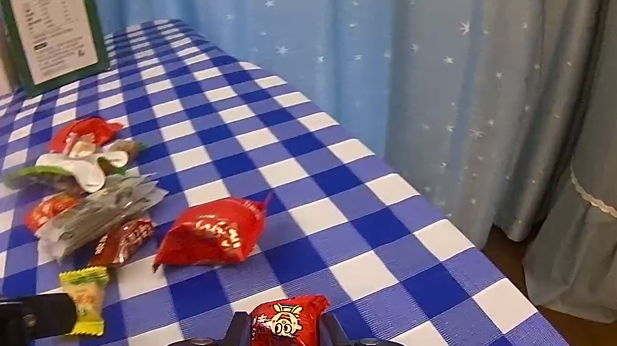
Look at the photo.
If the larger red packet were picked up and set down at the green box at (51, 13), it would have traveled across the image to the left.
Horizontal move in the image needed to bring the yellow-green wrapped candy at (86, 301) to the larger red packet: right.
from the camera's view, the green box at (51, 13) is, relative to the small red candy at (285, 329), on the left.
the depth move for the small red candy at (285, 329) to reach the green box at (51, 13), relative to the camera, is farther
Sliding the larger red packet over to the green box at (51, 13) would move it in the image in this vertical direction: up.
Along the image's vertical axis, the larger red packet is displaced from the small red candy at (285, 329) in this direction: up.
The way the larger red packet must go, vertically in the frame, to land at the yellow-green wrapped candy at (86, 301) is down.
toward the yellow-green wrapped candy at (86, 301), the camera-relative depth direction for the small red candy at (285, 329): farther
